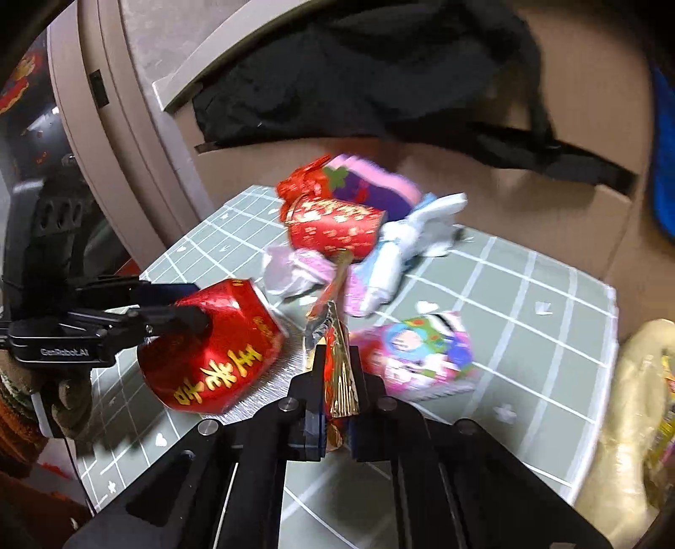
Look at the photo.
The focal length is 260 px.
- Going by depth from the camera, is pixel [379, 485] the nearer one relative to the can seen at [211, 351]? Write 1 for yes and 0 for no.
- 1
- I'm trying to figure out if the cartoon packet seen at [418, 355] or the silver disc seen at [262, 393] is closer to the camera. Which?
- Looking at the cartoon packet seen at [418, 355] and the silver disc seen at [262, 393], the camera sits closer to the cartoon packet.
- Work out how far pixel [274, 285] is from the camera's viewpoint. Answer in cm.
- Pixel [274, 285] appears at a camera distance of 23.0 cm.
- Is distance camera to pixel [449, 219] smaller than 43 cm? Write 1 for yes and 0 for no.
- 1
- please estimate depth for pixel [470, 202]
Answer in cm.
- Pixel [470, 202] has a depth from the camera of 24.3 cm.
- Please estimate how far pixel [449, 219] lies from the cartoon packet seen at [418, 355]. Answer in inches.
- The distance separating pixel [449, 219] and the cartoon packet seen at [418, 355] is roughly 5.2 in.
